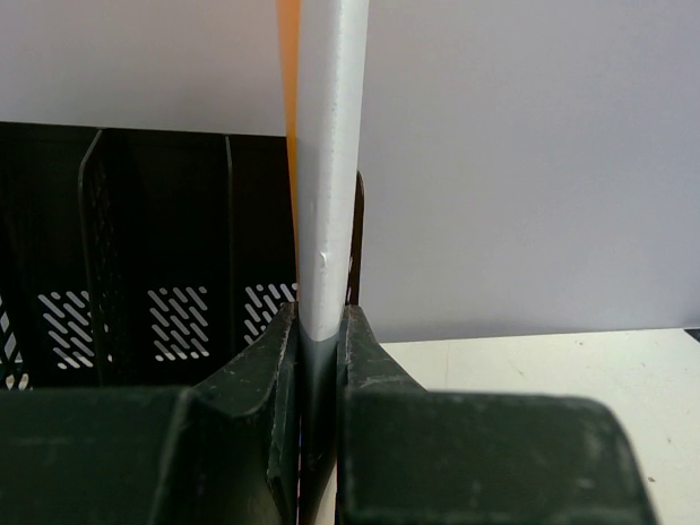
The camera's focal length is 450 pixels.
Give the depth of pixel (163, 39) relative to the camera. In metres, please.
0.335 m
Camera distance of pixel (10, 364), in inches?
13.2 in
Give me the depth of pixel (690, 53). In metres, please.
0.449 m
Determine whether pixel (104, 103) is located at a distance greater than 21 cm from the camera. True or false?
True
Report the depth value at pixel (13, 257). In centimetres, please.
31.8 cm
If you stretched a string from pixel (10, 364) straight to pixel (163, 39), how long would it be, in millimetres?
279 mm
